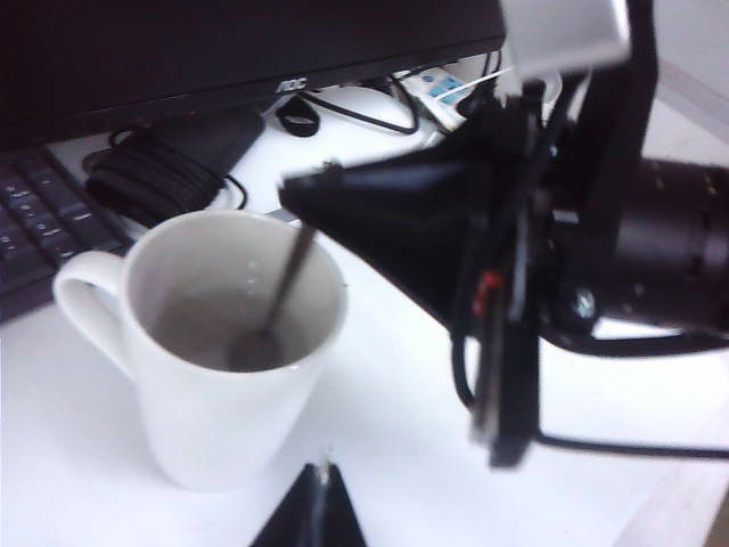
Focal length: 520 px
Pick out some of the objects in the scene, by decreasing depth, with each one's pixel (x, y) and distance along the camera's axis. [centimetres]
- coiled black cable: [164, 156], 35.7 cm
- black keyboard: [47, 219], 30.2 cm
- black computer monitor: [68, 68], 24.9 cm
- white mug: [207, 429], 19.9 cm

